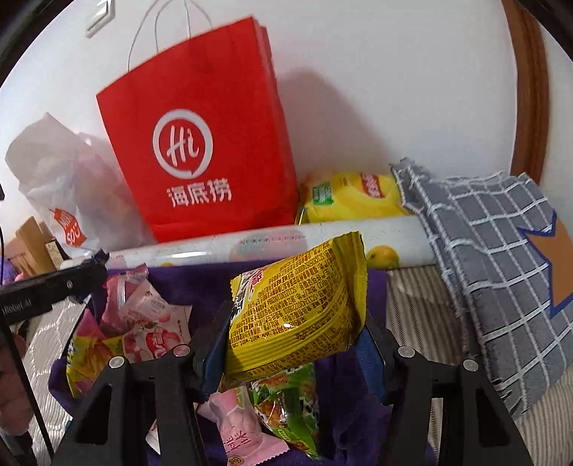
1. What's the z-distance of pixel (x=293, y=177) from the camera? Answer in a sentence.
In this image, the depth of pixel (x=293, y=177) is roughly 30.6 cm.
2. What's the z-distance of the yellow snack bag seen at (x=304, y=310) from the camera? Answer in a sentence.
In this image, the depth of the yellow snack bag seen at (x=304, y=310) is roughly 8.3 cm.
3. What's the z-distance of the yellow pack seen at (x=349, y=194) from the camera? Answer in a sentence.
In this image, the depth of the yellow pack seen at (x=349, y=194) is roughly 28.8 cm.
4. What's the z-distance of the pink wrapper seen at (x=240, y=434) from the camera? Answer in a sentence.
In this image, the depth of the pink wrapper seen at (x=240, y=434) is roughly 10.0 cm.
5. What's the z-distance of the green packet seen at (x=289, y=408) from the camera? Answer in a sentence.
In this image, the depth of the green packet seen at (x=289, y=408) is roughly 9.8 cm.
